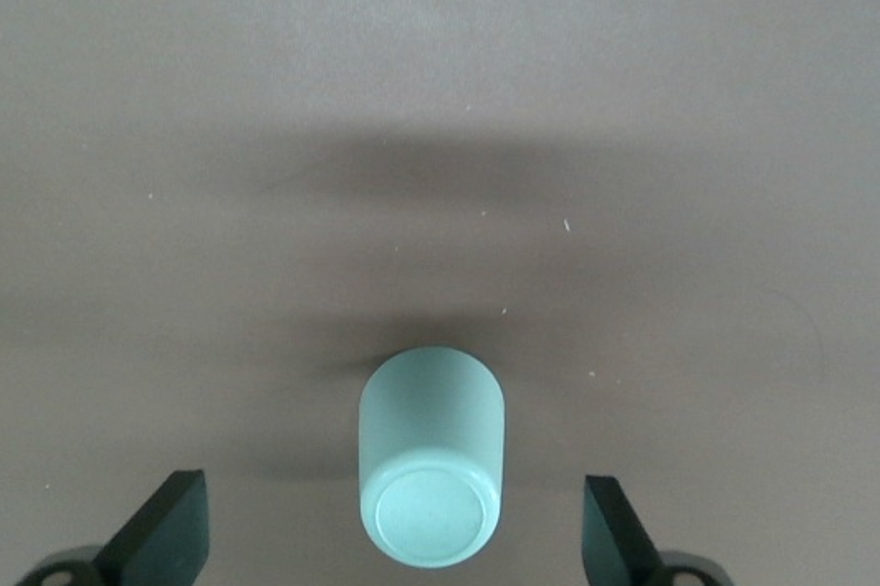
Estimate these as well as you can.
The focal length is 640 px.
Input: How far left or right should I steer the arm to line up with the light blue cup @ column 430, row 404 in centimetres?
Output: Right by 0.6 cm
Input: Moving forward 5.1 cm along where it's aimed, does the hand stay short of the light blue cup? True or false?
Output: True
